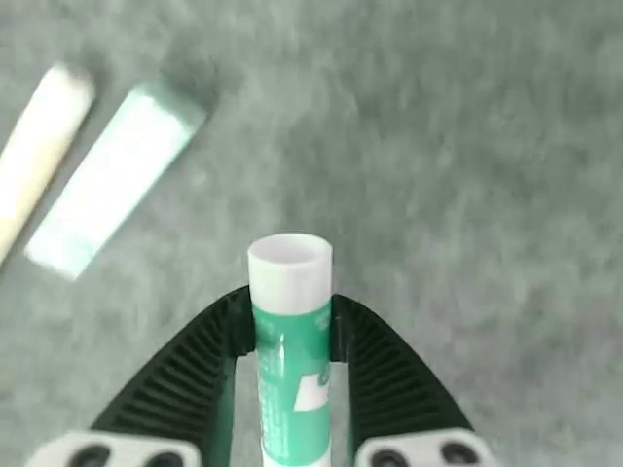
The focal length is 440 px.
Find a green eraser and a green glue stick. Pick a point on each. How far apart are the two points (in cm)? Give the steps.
Green eraser: pixel (157, 121), depth ≈ 12.9 cm
Green glue stick: pixel (299, 365), depth ≈ 11.9 cm
Gap across the image ≈ 8.0 cm
Depth gap = 12.9 - 11.9 = 1.0 cm
Straight-line distance = √(gap across the image² + depth gap²) = √(8.0² + 1.0²) = 8.1 cm
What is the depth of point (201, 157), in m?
0.132
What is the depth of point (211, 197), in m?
0.139
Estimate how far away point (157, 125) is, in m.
0.129
